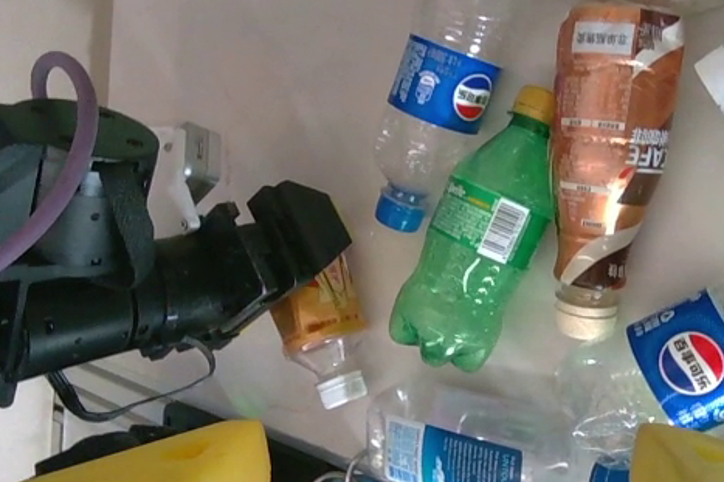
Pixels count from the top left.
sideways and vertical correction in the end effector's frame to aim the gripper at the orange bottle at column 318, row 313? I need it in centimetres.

8cm to the left / 15cm down.

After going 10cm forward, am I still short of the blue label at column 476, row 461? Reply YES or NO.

YES.

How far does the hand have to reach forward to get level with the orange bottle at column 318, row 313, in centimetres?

26cm.

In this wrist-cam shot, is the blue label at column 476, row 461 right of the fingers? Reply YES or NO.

YES.

